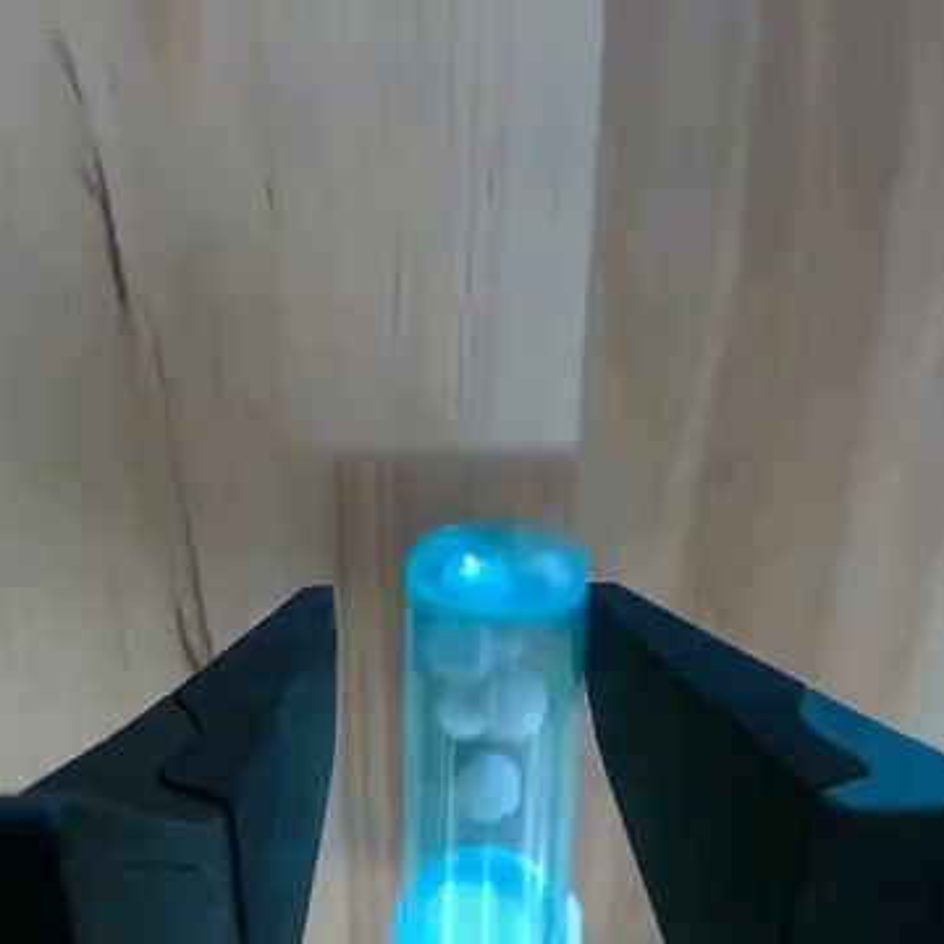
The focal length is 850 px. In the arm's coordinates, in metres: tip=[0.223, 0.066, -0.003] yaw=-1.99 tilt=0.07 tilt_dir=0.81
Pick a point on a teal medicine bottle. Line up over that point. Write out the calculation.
Teal medicine bottle: pixel (494, 725)
Spot straight below the gripper: (473, 618)
Error right in the image ≈ 0.002 m
Error up in the image ≈ -0.015 m
Image right, in the arm's axes = (cos(yaw), sin(yaw)) = (cos(-1.99), sin(-1.99)) = (-0.407, -0.913)
Image up, in the arm's axes = (-sin(yaw), cos(yaw)) = (0.913, -0.407)
Move = error right × image right + error up × image up = 0.002 × (-0.407, -0.913) + (-0.015) × (0.913, -0.407) = (-0.015, 0.004) m
New position = tip + move = (0.223, 0.066) + (-0.015, 0.004) = (0.208, 0.070) m
Length of the move = √((-0.015)² + 0.004²) = 0.016 m
Lined up to begin with (within 0.02 m)? 0.016 < 0.02, so yes
